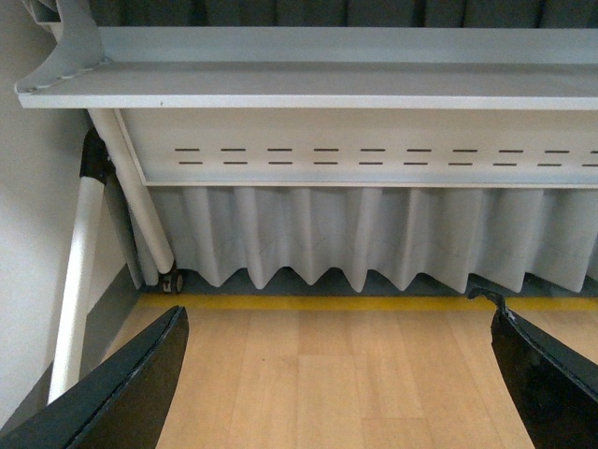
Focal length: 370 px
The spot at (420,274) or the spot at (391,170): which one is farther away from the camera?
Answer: the spot at (420,274)
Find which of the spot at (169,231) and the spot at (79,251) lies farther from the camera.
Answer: the spot at (169,231)
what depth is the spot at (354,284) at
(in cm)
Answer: 90.3 cm
